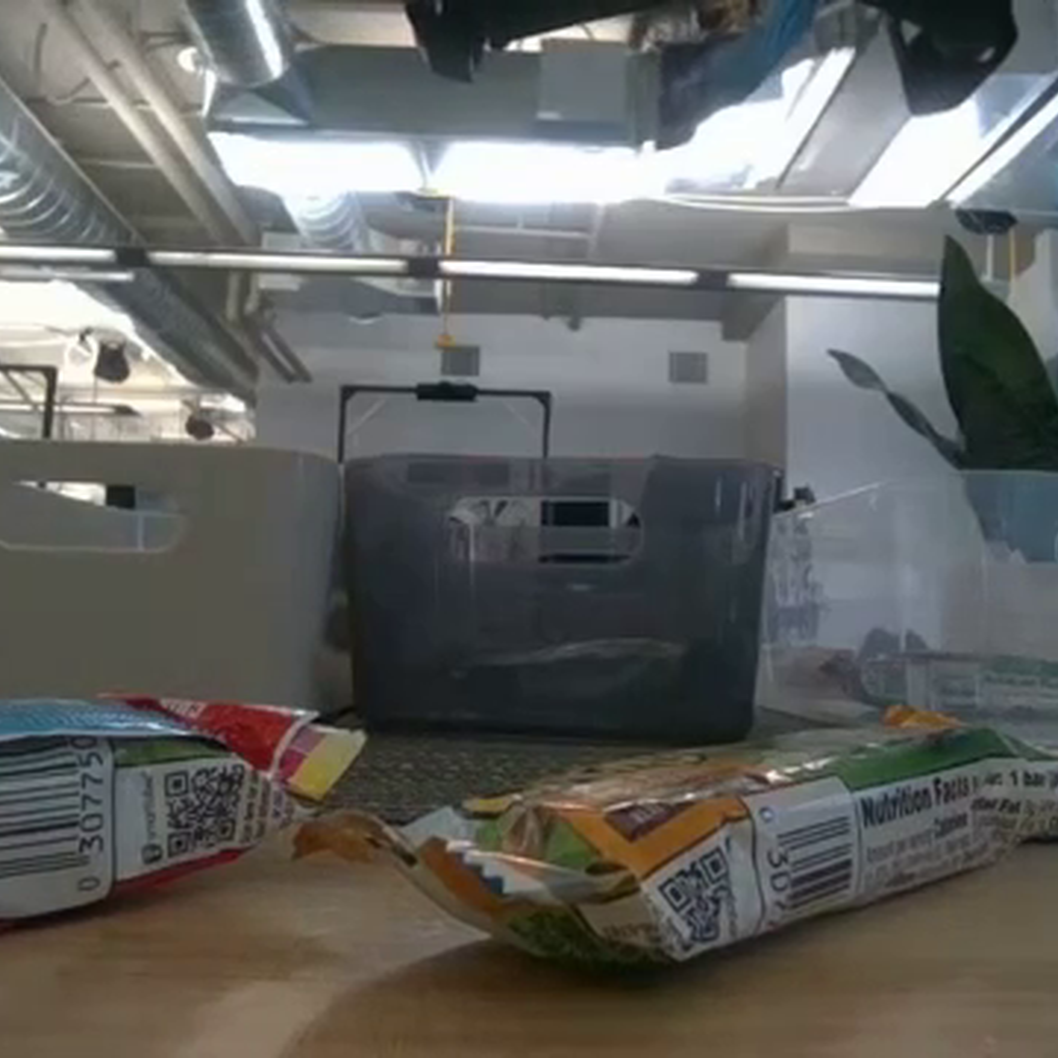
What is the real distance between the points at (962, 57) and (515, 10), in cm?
14.0
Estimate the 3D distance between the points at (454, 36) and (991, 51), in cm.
15.7
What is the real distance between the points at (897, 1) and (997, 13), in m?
0.034
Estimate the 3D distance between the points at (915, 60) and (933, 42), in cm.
0.9
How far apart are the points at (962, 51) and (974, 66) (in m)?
0.007
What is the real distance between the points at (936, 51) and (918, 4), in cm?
1.6
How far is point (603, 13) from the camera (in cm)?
24.5
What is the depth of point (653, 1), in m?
0.241
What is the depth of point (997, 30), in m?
0.279
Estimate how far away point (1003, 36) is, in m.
0.279
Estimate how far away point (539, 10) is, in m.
0.239
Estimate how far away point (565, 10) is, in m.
0.240
